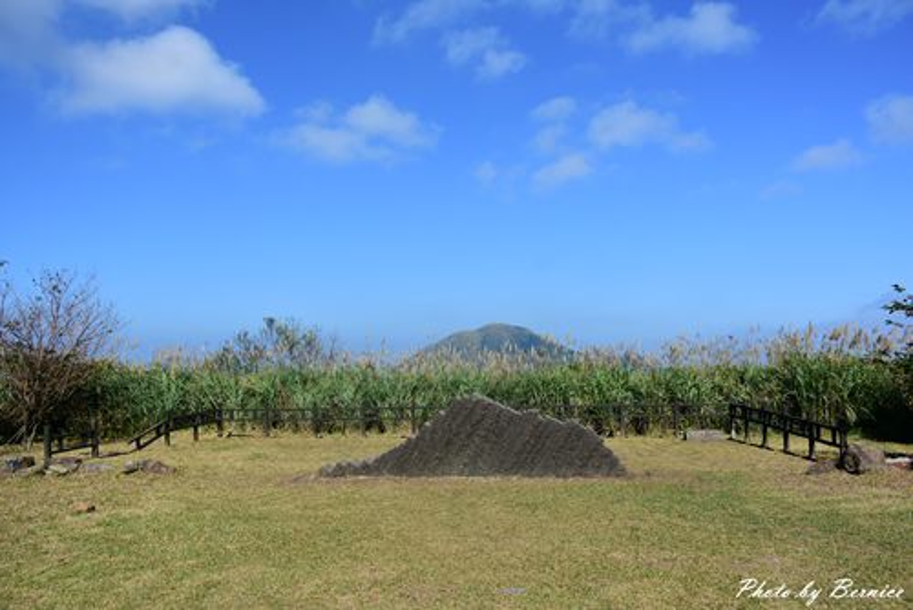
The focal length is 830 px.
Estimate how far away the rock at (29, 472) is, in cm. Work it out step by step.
Endpoints: (14, 475), (44, 469)
Actual span ~ 42.4 cm
Span in pixels = sqrt((44 - 14)**2 + (475 - 469)**2) = 31 px
Depth = focal length * actual span / span in pixels = 830 * 42.4 / 31 = 1135.2 cm
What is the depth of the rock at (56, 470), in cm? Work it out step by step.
Endpoints: (46, 469), (71, 470)
Actual span ~ 35.4 cm
Span in pixels = sqrt((71 - 46)**2 + (470 - 469)**2) = 25 px
Depth = focal length * actual span / span in pixels = 830 * 35.4 / 25 = 1175.3 cm
